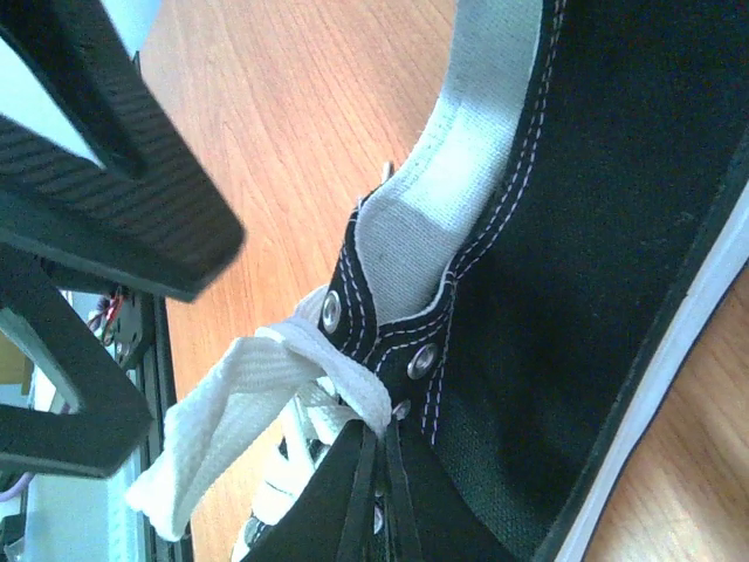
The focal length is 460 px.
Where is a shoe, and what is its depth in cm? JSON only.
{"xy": [474, 377], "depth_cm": 11.3}
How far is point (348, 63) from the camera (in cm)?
21.9
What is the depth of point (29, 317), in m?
0.106
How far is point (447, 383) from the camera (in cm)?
11.7
